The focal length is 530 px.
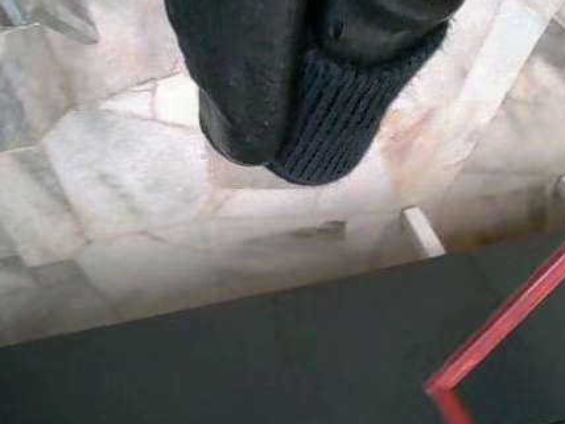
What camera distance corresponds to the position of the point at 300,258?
98.8cm

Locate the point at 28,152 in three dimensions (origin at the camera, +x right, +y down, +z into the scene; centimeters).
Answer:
(-35.7, -8.4, 72.6)

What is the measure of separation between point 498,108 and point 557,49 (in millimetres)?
127

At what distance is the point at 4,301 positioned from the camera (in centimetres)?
87.9

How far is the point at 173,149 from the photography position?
2.544ft

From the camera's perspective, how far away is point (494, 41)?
0.79m

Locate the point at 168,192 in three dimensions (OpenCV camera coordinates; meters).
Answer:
(-0.179, -0.031, 0.822)

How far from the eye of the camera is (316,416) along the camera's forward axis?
54.9cm

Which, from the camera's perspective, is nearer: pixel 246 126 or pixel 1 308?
pixel 246 126

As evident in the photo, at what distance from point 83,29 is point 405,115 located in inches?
19.44

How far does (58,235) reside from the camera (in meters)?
0.83

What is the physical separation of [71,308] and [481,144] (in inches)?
30.55

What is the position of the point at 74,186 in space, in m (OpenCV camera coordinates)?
(-0.311, -0.038, 0.777)

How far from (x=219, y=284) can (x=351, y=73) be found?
0.94 m

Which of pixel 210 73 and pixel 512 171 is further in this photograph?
pixel 512 171

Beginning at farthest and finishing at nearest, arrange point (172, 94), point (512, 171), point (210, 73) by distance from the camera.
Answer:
1. point (512, 171)
2. point (172, 94)
3. point (210, 73)

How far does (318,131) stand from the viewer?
0.07 m

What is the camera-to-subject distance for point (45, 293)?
0.89m

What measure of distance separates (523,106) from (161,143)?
1.986 ft

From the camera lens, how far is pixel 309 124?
74 mm

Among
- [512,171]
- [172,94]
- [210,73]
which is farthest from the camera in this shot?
[512,171]

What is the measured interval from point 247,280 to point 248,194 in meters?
0.20
